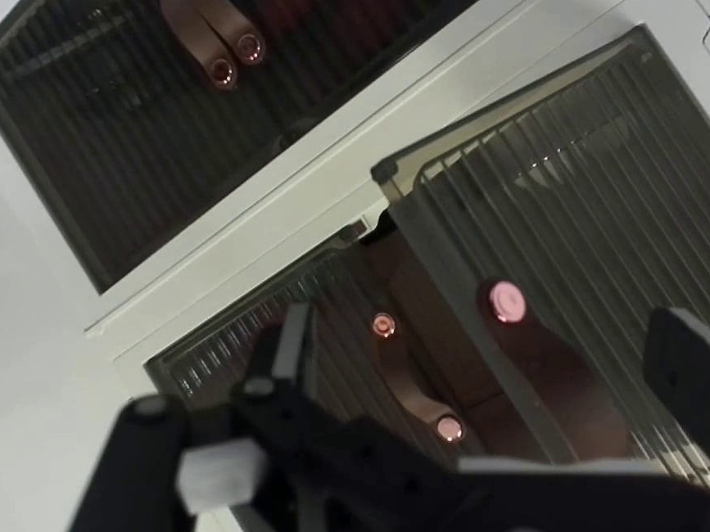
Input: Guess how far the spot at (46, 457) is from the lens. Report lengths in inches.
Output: Depth: 37.9 inches.
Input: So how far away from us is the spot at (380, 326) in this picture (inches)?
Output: Roughly 14.9 inches.
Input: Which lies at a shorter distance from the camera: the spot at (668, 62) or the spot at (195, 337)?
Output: The closer one is the spot at (668, 62).
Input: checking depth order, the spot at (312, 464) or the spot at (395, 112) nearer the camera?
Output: That's the spot at (312, 464).
